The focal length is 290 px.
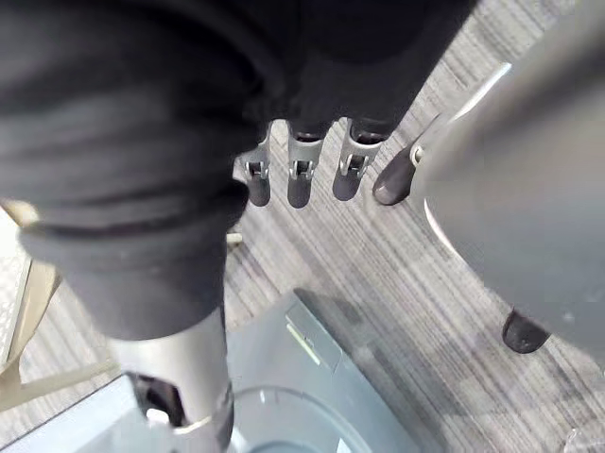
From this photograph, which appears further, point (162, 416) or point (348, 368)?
point (348, 368)

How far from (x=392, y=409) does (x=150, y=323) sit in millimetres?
714

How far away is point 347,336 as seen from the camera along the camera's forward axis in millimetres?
646

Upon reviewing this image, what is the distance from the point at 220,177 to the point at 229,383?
58 mm

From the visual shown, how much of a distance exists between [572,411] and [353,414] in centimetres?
41.4

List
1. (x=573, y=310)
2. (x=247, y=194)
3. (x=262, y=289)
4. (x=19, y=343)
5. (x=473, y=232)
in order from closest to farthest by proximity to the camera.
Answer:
(x=247, y=194) < (x=573, y=310) < (x=473, y=232) < (x=19, y=343) < (x=262, y=289)

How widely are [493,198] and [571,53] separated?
64 mm

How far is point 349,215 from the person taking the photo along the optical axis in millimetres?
614

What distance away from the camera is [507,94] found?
13.4 cm

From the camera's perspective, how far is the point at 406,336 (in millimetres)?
604

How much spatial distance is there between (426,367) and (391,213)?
33.0 cm

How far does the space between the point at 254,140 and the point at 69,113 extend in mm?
32

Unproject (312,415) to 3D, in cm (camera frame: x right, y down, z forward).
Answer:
(2.8, 27.3, 43.9)

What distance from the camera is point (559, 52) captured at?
0.374 feet

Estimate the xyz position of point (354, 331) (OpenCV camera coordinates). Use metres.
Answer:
(0.136, 0.210, 0.639)

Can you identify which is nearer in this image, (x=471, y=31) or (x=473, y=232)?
(x=473, y=232)

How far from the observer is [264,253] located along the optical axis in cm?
69.4

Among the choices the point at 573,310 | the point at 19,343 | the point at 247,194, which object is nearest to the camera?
the point at 247,194

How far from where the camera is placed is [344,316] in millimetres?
643

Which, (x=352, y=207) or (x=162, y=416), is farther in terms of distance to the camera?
(x=352, y=207)

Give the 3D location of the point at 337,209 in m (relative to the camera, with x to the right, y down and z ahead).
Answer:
(0.095, -0.063, 0.621)

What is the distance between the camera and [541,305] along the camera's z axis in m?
0.144

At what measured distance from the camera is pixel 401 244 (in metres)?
0.586
